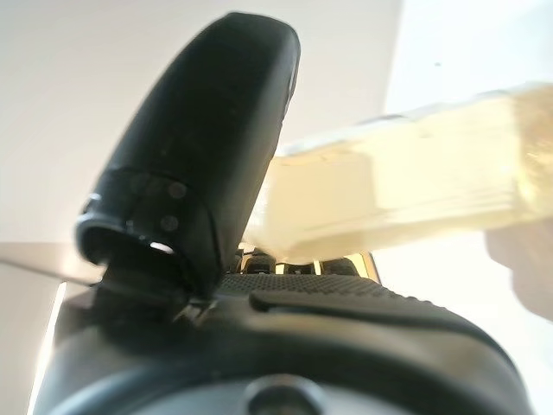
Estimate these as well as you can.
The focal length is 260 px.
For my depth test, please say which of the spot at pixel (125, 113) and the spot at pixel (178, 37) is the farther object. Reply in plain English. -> The spot at pixel (125, 113) lies farther out.
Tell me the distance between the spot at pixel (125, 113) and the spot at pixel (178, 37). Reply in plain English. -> Best guess: 100 millimeters.
